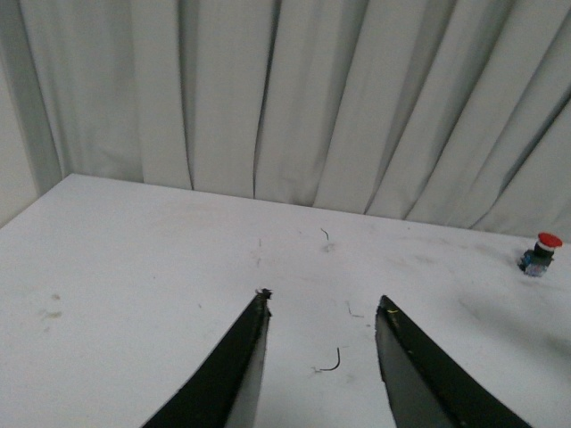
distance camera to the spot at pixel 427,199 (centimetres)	69.2
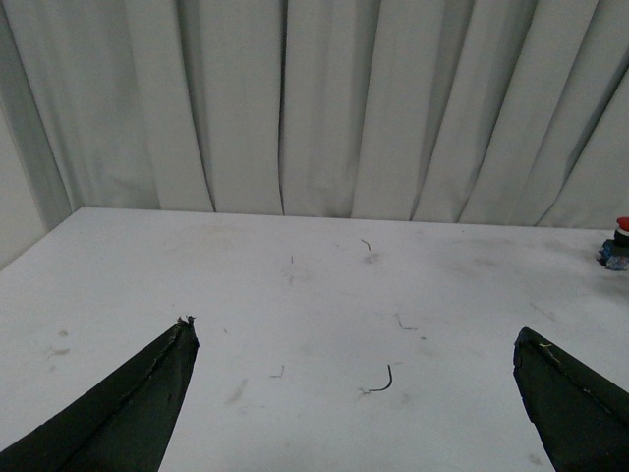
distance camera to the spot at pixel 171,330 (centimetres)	9.1
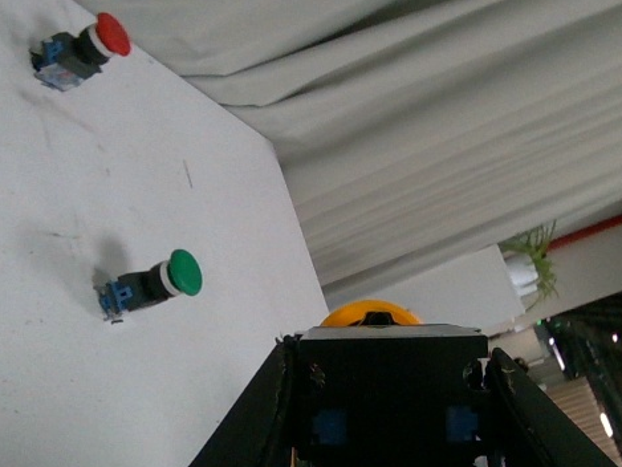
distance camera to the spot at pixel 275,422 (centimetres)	7.6
